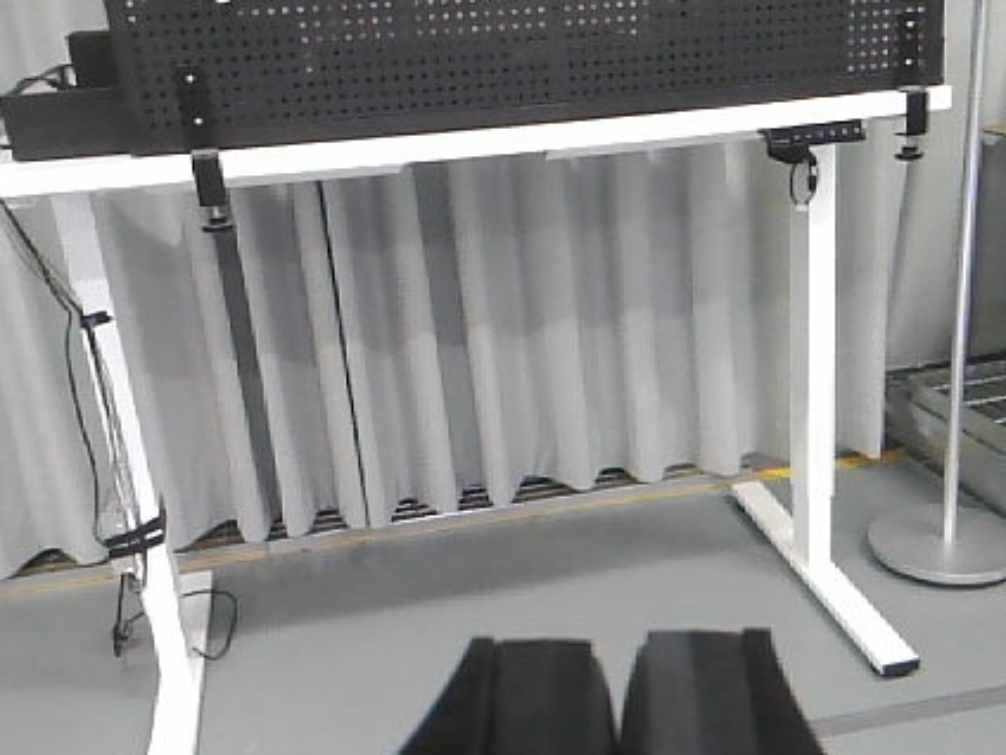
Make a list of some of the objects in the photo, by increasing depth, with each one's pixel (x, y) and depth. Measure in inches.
- black box: [41, 122]; 50.5 in
- black box: [91, 53]; 52.4 in

